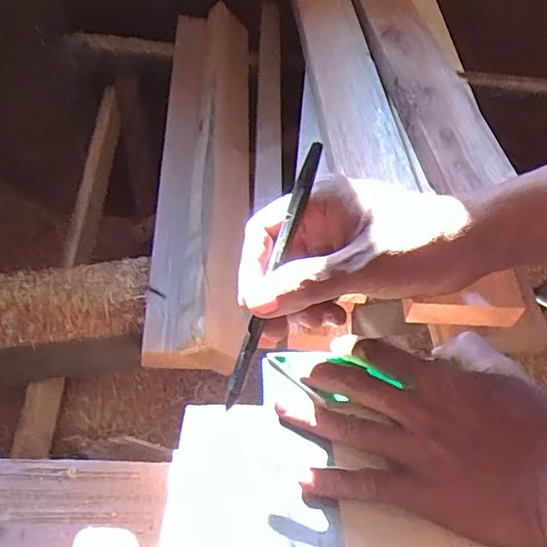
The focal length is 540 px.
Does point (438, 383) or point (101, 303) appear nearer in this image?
point (438, 383)

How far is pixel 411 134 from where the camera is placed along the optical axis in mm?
615

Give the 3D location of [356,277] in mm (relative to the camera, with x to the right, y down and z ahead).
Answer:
(41, 2, 265)

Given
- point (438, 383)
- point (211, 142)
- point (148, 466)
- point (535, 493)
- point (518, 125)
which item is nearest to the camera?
point (535, 493)

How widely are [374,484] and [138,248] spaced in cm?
110.8

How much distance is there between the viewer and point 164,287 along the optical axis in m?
0.61

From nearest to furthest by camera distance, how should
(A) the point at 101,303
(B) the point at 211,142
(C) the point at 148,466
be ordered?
(C) the point at 148,466 < (A) the point at 101,303 < (B) the point at 211,142

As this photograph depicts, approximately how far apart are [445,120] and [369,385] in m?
0.38

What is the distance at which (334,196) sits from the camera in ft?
0.93

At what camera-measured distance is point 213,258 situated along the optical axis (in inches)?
24.21

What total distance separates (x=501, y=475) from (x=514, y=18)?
103.7 centimetres

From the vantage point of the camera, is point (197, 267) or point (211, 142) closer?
point (197, 267)

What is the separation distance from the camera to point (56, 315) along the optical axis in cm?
63.2

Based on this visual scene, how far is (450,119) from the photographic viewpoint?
0.59 m

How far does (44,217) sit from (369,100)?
1131 mm

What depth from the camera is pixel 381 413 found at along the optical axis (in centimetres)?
31.3

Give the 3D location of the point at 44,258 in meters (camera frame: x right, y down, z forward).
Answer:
(-0.657, -0.043, 1.559)

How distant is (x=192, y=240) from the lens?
635 mm

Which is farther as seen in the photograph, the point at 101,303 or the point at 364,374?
the point at 101,303

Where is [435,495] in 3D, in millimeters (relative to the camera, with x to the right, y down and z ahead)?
(85, 116, 285)

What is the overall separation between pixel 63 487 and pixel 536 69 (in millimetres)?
1143

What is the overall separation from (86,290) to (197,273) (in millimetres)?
147

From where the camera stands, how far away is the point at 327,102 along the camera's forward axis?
601 mm
